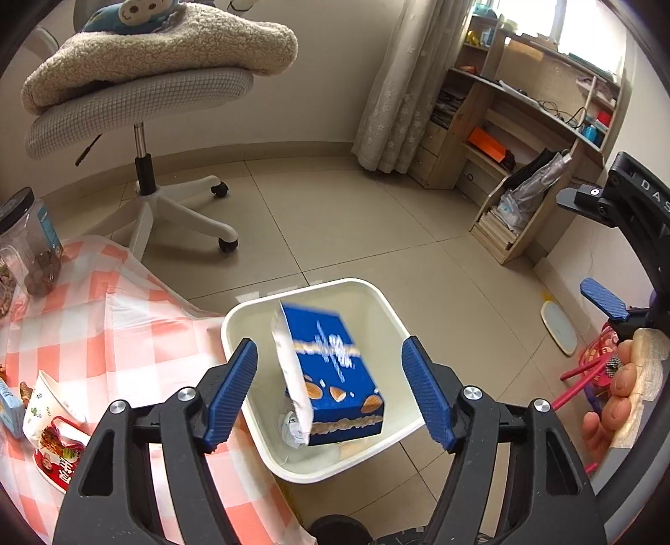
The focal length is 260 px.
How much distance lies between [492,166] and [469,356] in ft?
3.209

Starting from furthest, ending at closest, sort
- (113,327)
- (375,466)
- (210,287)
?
(210,287) → (375,466) → (113,327)

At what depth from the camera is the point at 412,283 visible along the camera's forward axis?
79.4cm

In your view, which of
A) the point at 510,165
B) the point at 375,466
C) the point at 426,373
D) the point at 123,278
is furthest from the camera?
the point at 510,165

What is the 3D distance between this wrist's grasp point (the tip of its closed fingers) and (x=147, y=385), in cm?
22.9

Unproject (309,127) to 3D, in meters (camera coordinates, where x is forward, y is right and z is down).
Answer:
(1.153, -0.104, -0.760)

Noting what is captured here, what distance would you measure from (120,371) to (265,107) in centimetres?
117.1

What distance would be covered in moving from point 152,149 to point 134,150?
3.65 inches

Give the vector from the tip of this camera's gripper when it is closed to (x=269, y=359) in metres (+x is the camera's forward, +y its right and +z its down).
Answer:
(0.283, -0.101, 0.103)

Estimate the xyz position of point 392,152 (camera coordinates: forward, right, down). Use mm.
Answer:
(1132, 306, -608)

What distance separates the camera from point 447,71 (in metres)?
0.862

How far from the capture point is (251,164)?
1105mm

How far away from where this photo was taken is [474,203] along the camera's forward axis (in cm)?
140.1

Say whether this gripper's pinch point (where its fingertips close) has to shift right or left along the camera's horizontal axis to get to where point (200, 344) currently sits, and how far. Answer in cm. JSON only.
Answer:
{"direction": "left", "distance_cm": 14.9}

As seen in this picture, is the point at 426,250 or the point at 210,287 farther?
the point at 426,250

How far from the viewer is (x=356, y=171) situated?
125.0 centimetres

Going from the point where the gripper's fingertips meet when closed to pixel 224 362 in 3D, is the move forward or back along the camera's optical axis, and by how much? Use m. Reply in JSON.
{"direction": "forward", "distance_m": 0.142}

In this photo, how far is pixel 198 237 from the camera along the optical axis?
0.723 m

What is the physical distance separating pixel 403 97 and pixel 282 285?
0.963m

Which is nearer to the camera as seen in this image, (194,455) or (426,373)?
(194,455)

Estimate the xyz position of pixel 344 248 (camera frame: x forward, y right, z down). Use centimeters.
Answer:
(83.3, 4.7, -9.3)

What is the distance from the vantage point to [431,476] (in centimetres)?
41.8

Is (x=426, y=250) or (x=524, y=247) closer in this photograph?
(x=426, y=250)

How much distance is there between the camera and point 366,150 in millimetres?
1138

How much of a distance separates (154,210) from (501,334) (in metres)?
1.156

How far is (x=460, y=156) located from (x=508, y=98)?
49.2 centimetres

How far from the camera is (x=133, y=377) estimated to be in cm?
20.9
